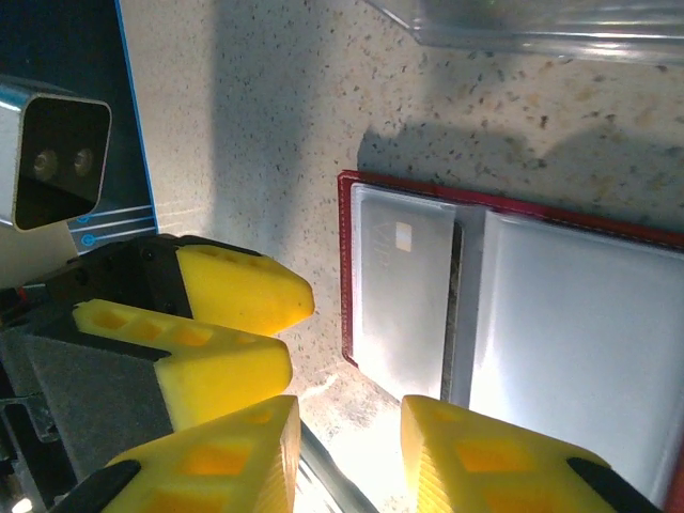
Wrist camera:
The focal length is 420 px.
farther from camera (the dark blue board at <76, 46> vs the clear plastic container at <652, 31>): the dark blue board
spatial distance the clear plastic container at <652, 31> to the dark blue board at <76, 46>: 65.1 centimetres
